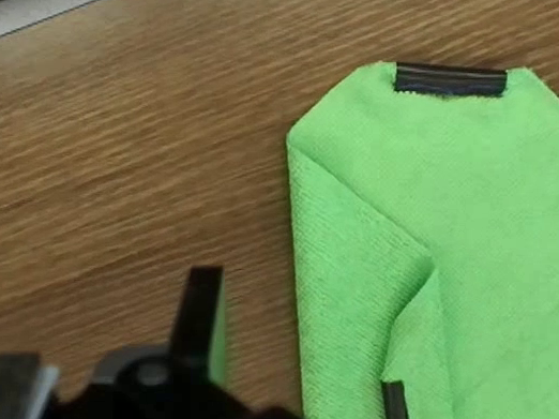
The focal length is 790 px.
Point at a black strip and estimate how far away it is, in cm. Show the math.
Location: (432, 79)
Endpoints: (397, 77), (505, 85)
Span in the image = sqrt((505 - 397)**2 + (85 - 77)**2) = 108 px
Actual span ~ 4.7 cm
Depth = focal length * actual span / span in the image = 790 * 4.7 / 108 = 34.4 cm
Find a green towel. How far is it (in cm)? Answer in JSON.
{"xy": [484, 240], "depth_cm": 35.8}
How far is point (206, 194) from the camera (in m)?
0.352
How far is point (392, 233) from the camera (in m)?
0.353
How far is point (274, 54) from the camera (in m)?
0.341
